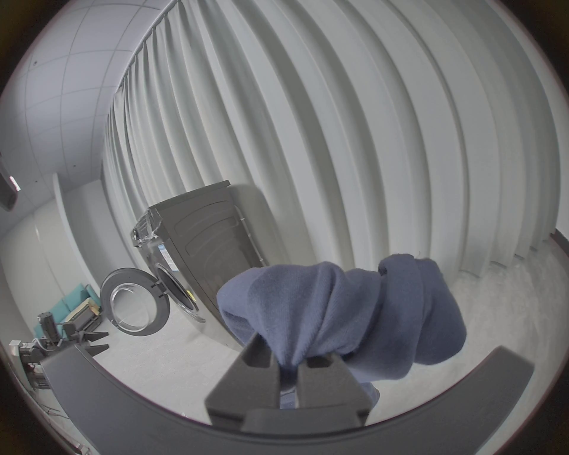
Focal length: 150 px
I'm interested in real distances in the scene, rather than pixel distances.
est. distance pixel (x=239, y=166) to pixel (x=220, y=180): 18.5cm.
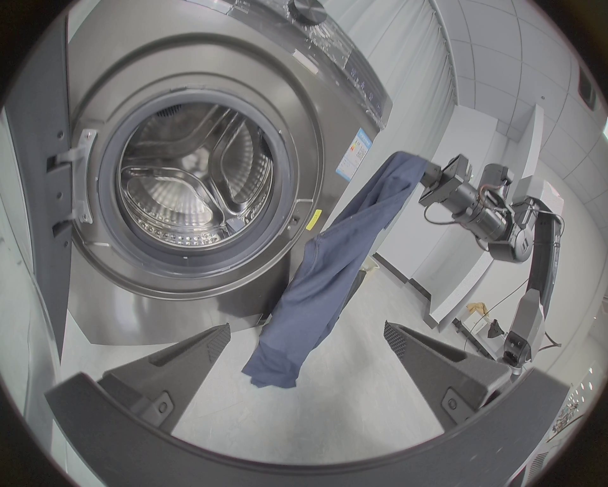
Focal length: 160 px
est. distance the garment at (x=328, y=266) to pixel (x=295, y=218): 14.0cm.
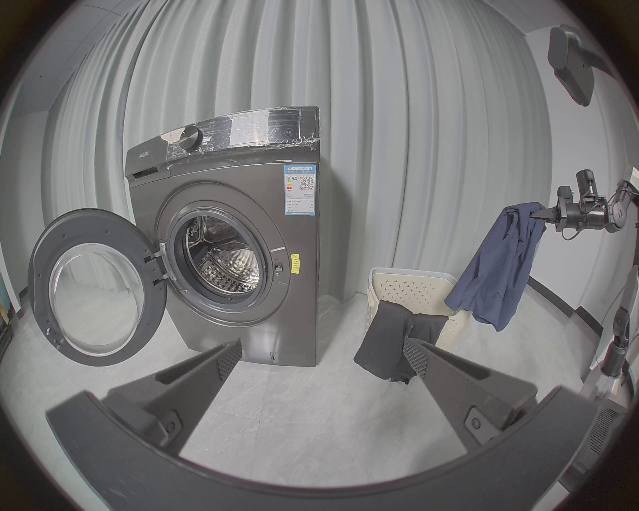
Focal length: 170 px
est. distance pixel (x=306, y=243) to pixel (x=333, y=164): 59.3cm.
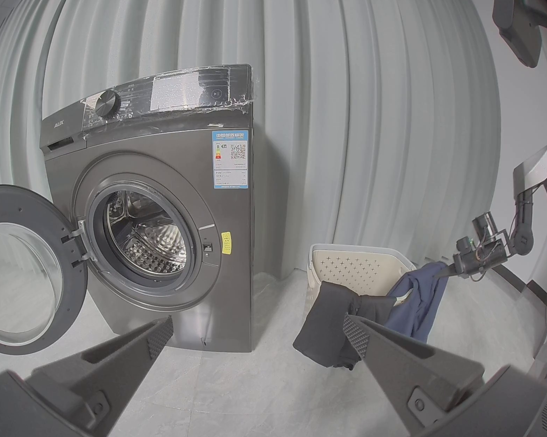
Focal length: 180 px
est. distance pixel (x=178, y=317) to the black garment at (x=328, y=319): 43.9cm.
